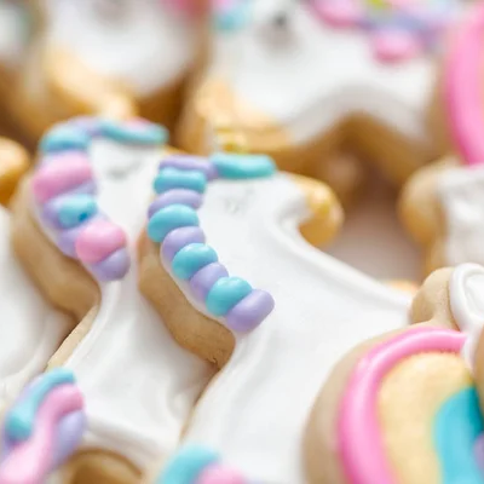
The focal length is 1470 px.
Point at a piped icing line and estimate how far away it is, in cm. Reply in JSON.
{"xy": [191, 236], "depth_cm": 28.2}
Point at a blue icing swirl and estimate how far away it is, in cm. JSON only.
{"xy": [33, 403], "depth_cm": 25.8}
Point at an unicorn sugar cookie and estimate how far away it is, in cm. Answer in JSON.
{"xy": [254, 303], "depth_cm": 27.3}
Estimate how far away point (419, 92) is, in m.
0.366
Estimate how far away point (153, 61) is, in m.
0.379
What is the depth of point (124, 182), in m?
0.311
